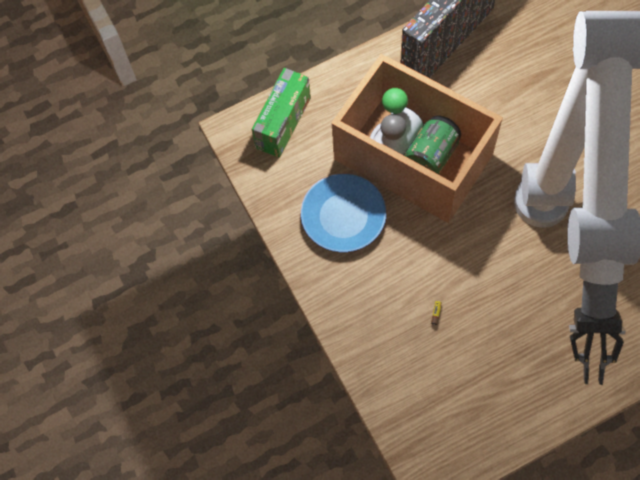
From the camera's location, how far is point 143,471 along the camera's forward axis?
2.917 m

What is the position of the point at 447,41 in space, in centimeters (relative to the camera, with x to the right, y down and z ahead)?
(29.0, -45.1, 225.8)

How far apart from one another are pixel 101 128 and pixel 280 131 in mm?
1355

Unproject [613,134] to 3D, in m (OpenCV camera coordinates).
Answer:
(0.459, -0.165, 1.552)

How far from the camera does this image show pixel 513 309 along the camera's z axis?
2101 mm

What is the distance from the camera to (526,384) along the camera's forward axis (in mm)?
2039

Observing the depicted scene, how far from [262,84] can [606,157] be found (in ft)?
6.535

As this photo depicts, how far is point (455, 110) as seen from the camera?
2147 millimetres

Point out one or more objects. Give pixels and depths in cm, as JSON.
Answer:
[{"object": "box", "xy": [281, 112], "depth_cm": 219.6}, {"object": "ball", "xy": [394, 101], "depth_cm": 211.2}]

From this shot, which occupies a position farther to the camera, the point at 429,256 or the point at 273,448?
the point at 273,448

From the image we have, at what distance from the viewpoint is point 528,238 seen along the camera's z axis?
2.160 m

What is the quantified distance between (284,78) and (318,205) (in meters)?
0.297

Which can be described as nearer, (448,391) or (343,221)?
(448,391)

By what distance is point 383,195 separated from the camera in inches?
87.15

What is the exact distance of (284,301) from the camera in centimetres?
309.8

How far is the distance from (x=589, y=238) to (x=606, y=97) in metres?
0.221

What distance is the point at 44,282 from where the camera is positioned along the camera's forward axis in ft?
10.353

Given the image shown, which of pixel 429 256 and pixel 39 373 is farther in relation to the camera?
pixel 39 373
